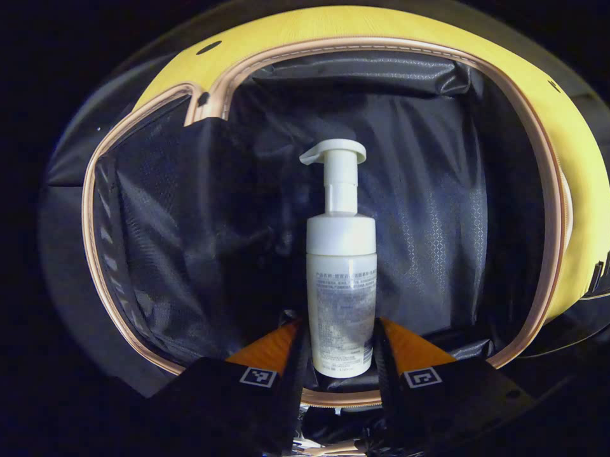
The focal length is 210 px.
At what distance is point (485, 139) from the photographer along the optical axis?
0.115m

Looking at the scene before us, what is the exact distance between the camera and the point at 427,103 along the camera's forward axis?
133 millimetres

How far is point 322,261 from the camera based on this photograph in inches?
4.35

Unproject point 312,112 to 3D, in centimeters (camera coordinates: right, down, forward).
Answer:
(0.1, -11.2, 14.9)

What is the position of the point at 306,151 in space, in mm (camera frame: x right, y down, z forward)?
(-1, -67, 150)

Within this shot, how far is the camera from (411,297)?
0.145m

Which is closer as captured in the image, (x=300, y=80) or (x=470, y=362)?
(x=470, y=362)

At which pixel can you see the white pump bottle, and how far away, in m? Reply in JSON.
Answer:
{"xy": [342, 279], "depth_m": 0.105}

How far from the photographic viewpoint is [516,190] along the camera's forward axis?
9.7 centimetres

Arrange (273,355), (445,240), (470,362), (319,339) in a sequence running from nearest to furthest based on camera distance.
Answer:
(470,362) < (273,355) < (319,339) < (445,240)

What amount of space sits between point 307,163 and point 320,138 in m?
0.029

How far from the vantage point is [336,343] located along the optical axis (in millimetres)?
104

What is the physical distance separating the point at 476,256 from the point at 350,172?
0.454 ft

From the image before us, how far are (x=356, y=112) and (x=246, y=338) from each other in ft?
0.758

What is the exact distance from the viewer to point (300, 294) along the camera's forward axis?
15.1 cm

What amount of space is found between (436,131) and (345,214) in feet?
0.426

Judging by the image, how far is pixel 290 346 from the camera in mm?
97

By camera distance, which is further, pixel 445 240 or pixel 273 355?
pixel 445 240
